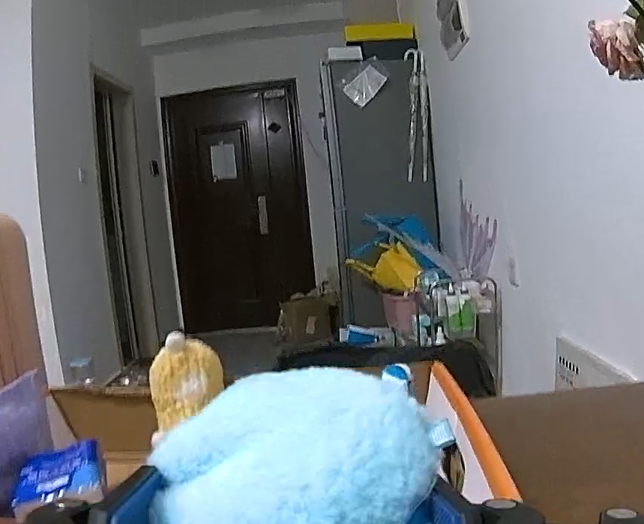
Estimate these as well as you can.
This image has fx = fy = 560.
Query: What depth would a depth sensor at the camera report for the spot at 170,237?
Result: 479cm.
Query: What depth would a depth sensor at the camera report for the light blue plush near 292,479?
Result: 11cm.
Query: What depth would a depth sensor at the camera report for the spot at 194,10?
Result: 419cm.
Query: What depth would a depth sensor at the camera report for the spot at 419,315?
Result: 225cm.
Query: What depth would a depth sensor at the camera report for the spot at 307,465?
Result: 11cm.
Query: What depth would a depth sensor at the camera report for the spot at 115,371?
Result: 337cm.
